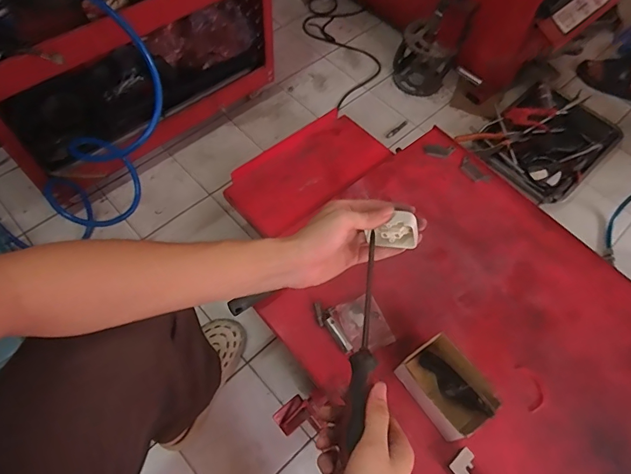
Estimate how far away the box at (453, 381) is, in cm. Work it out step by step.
Edge pixels: (417, 348), (478, 428)
Real size across the line of sight: about 16.6 cm
Size in pixels = sqrt((478 - 417)^2 + (428 - 348)^2) = 101 px
Focal length: about 430 px
Distance = focal length * real size / size in pixels = 430 * 16.6 / 101 = 70.7 cm
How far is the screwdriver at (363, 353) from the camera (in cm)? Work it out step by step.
Edge pixels: (373, 229), (347, 462)
Real size across the line of sight: about 22.5 cm
Size in pixels = sqrt((373 - 347)^2 + (462 - 229)^2) = 234 px
Distance = focal length * real size / size in pixels = 430 * 22.5 / 234 = 41.3 cm
